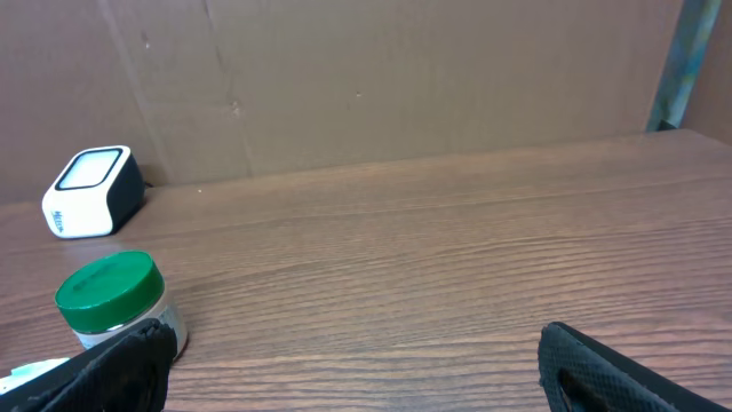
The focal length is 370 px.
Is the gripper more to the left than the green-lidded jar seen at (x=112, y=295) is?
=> no
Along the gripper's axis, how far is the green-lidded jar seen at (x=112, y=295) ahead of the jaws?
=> The green-lidded jar seen at (x=112, y=295): 13.5 centimetres.
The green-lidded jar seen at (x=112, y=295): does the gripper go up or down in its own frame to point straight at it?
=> Move down.
